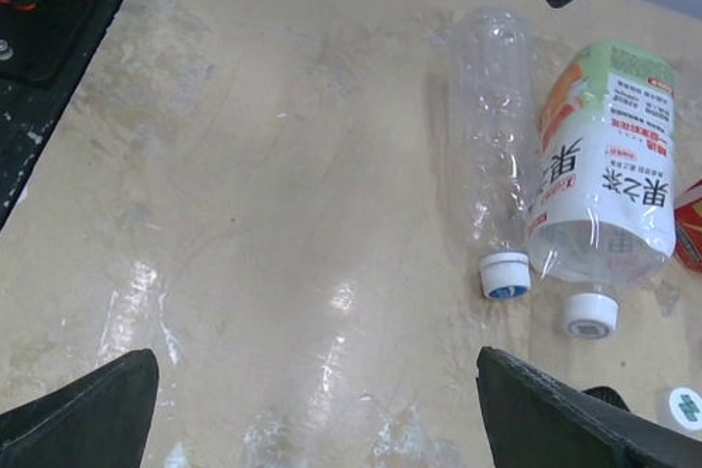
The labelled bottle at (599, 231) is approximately 3.2 in in width.
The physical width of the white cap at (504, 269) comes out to 1.2 in.
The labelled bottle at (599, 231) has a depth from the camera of 13.3 in.
